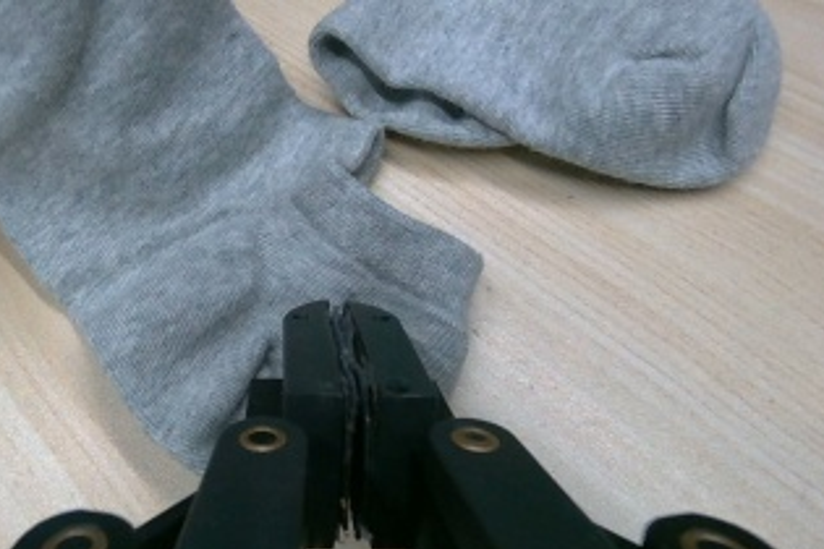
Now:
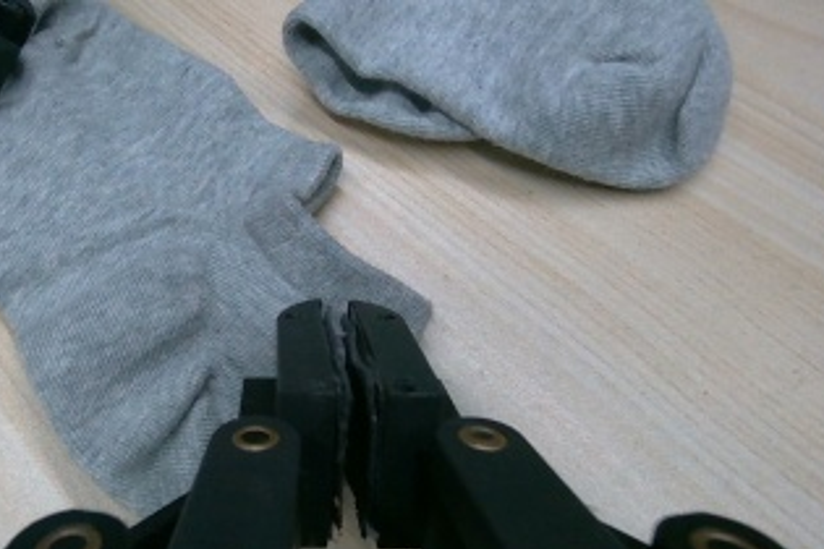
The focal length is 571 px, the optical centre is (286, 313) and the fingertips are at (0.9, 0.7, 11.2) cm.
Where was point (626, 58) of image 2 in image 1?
[669, 54]
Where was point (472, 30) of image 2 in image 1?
[502, 32]
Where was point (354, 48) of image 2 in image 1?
[383, 58]
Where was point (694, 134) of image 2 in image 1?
[744, 129]
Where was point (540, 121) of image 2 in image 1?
[580, 124]
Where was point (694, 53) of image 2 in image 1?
[742, 45]
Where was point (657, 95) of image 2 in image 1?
[704, 91]
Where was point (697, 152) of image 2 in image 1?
[747, 148]
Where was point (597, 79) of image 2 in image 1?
[639, 78]
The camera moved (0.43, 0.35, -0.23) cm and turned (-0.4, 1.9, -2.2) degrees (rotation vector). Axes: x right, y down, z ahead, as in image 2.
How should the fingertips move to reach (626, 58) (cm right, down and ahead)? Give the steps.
Match in image 1: (669, 54)
Lens distortion: small
Without the rotation = (669, 54) rotated by (0.4, -1.9, 2.2) degrees = (653, 69)
Parallax in x = 653 - 626 = 27 px
Pixels from centre = 653 - 286 = 367 px
Depth = (focal length × move right - pixels from centre × move ahead) / parallax = (571 × 0.43 - 367 × (-0.23)) / 27 = (245.53 - (-84.41)) / 27 = 329.94 / 27 = 12.2 cm
Right of the camera = (x - centre x) × depth / focal length = (626 - 286) × 12.2 / 571 = 7.3 cm
Down from the camera = (y - centre y) × depth / focal length = (58 - 313) × 12.2 / 571 = -5.4 cm
From the fingertips = (right, down, depth) - fingertips = (7.3, -5.4, 12.2) - (0.9, 0.7, 11.2) = (6.4, -6.1, 1.0) cm
Between the fingers? no
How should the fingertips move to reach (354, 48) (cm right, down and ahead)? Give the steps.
Match in image 1: (383, 58)
Lens distortion: small
Without the rotation = (383, 58) rotated by (0.4, -1.9, 2.2) degrees = (374, 58)
Parallax in x = 374 - 354 = 20 px
Pixels from centre = 374 - 286 = 88 px
Depth = (focal length × move right - pixels from centre × move ahead) / parallax = (571 × 0.43 - 88 × (-0.23)) / 20 = (245.53 - (-20.24)) / 20 = 265.77 / 20 = 13.3 cm
Right of the camera = (x - centre x) × depth / focal length = (354 - 286) × 13.3 / 571 = 1.6 cm
Down from the camera = (y - centre y) × depth / focal length = (48 - 313) × 13.3 / 571 = -6.2 cm
From the fingertips = (right, down, depth) - fingertips = (1.6, -6.2, 13.3) - (0.9, 0.7, 11.2) = (0.7, -6.9, 2.1) cm
Between the fingers? no
